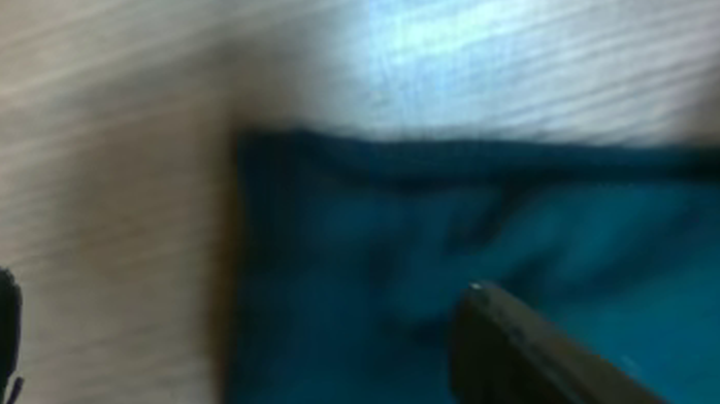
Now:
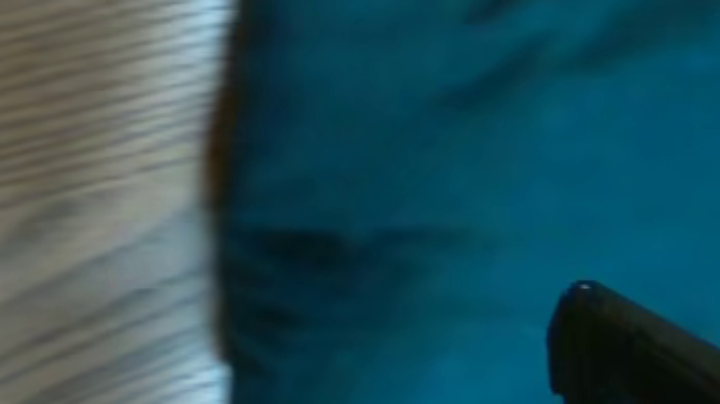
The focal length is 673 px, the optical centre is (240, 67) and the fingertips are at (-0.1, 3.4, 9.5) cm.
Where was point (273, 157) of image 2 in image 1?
[262, 383]
